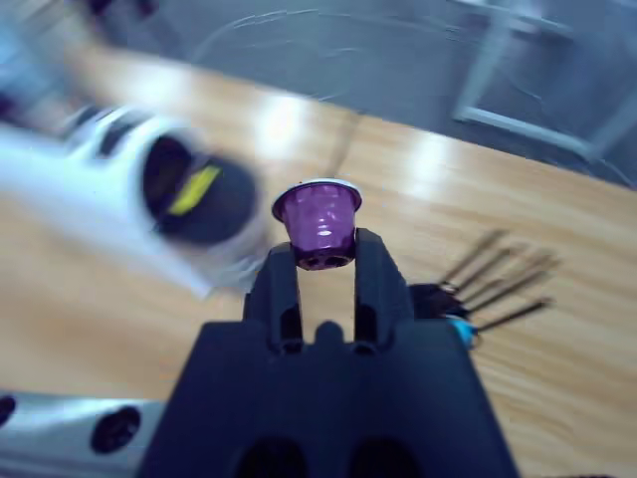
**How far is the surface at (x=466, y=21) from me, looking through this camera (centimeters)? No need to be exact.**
Maybe 223cm.

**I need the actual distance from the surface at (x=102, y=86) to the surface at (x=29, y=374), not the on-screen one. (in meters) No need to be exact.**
My estimate is 0.53m.

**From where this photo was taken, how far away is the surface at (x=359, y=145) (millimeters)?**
525mm or so.

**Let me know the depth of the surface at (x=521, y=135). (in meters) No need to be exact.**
It's about 1.72m away.

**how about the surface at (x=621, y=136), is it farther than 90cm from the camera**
yep

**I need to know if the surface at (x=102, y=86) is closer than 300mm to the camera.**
nope

